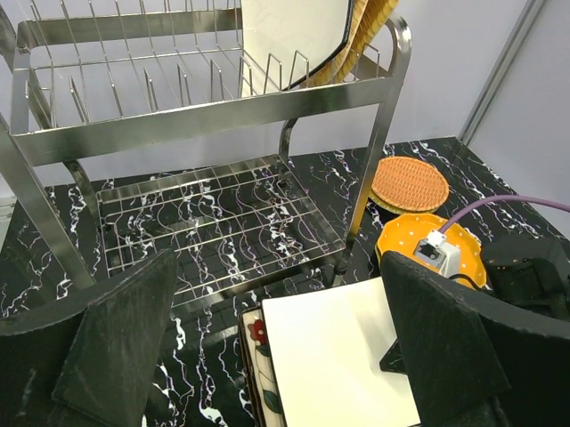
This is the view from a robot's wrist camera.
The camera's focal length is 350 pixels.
### Estimate depth: the spot at pixel (347, 177). Give it in cm. Tell me briefly.
Roughly 83.3 cm.

### Quick one: the spot at pixel (488, 264) nearer the lens than the spot at pixel (415, 376)? Write 1 for yes and 0 for no.
0

### Could you check which is nearer to the camera, the spot at pixel (300, 197) or the spot at pixel (234, 247)? Tell me briefly.
That's the spot at pixel (234, 247).

### Report the depth value at the spot at pixel (498, 350). Give it in cm. Tell me briefly.
Roughly 7.0 cm from the viewpoint.

### The spot at pixel (81, 285) is how far from the camera? Give it in cm. Tell me briefly.
Close to 38.8 cm.

### How far is the spot at pixel (488, 264) away from the spot at pixel (81, 285)? Give it in cm. Tell me briefly.
Somewhere around 44.4 cm.

